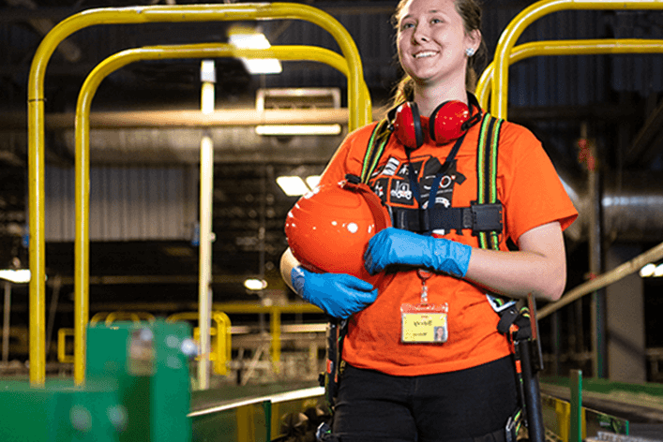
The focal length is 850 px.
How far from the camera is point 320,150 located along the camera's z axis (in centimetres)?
1160

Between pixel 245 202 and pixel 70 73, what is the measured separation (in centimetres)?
500

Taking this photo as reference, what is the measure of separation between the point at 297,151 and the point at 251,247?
24.5ft

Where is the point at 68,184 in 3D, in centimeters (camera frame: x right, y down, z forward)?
(-429, -60, 1377)

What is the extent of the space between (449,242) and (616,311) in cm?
1143

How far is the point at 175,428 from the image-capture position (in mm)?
864

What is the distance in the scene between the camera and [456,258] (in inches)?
62.1

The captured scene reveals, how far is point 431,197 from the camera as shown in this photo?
1.73 meters

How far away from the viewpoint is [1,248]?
18.6m

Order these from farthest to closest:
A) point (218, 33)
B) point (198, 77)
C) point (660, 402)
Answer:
point (198, 77) > point (218, 33) > point (660, 402)

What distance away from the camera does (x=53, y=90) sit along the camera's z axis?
1239 cm

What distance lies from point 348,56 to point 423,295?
1.93 metres

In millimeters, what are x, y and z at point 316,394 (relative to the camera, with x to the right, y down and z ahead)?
(-64, 740, 3599)

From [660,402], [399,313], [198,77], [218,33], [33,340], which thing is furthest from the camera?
[198,77]

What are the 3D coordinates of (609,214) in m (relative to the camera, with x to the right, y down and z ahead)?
(3.73, -0.08, 11.38)

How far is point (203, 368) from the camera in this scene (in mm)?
6756

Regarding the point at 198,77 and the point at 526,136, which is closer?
the point at 526,136

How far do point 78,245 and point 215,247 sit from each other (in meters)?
15.4

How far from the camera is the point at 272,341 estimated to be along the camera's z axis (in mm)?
15590

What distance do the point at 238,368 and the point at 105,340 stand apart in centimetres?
1404

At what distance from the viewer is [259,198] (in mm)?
15487

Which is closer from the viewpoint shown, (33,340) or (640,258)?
(33,340)

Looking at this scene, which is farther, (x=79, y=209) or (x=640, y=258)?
(x=640, y=258)
